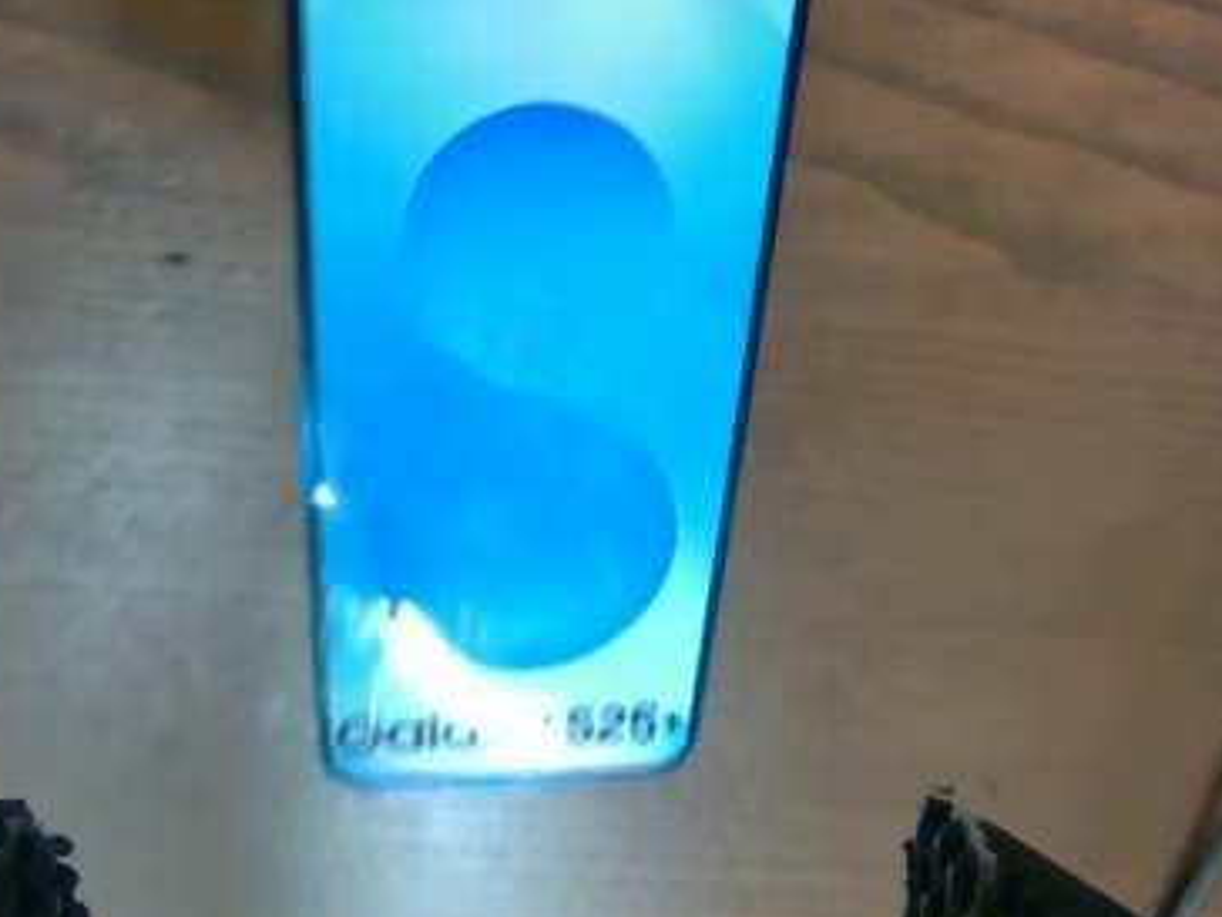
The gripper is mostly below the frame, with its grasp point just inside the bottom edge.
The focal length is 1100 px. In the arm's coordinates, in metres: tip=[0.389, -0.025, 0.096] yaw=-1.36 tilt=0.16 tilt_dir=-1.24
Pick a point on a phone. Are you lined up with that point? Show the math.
Phone: at (542, 38)
Spot straight below the gripper: (399, 452)
Gap right in the picture ≈ 0.023 m
Gap up in the picture ≈ 0.064 m
Picture right, in the arm's axes = (cos(yaw), sin(yaw)) = (cos(-1.36), sin(-1.36)) = (0.209, -0.978)
Picture up, in the arm's axes = (-sin(yaw), cos(yaw)) = (0.978, 0.209)
Move = gap right · picture right + gap up · picture up = 0.023 · (0.209, -0.978) + 0.064 · (0.978, 0.209) = (0.067, -0.009) m
New position = tip + move = (0.389, -0.025) + (0.067, -0.009) = (0.456, -0.034) m
Length of the move = √(0.067² + (-0.009)²) = 0.068 m
Lined up (within 0.02 m)? 0.068 ≥ 0.02, so no
